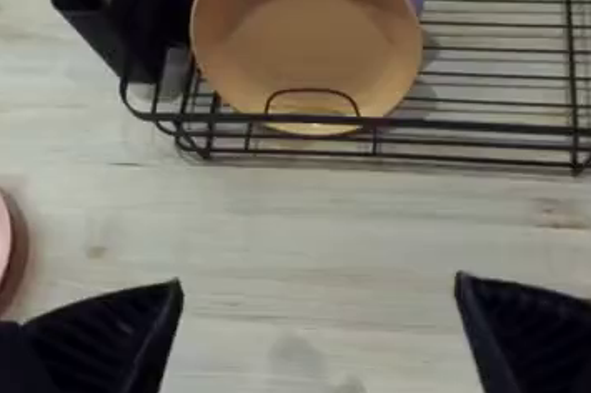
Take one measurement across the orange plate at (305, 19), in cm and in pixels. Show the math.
Physical size ≈ 17.2 cm
Edge pixels: (191, 25), (421, 32)
Apparent size = sqrt((421 - 191)^2 + (32 - 25)^2) = 230 px
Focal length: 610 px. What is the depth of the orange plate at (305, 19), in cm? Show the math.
Depth = focal length * physical size / apparent size = 610 * 17.2 / 230 = 45.6 cm
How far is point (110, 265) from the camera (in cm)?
51.8
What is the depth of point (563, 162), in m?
0.507
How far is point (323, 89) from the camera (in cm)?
50.1
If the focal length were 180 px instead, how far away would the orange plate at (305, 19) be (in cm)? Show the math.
Depth = focal length * physical size / apparent size = 180 * 17.2 / 230 = 13.5 cm
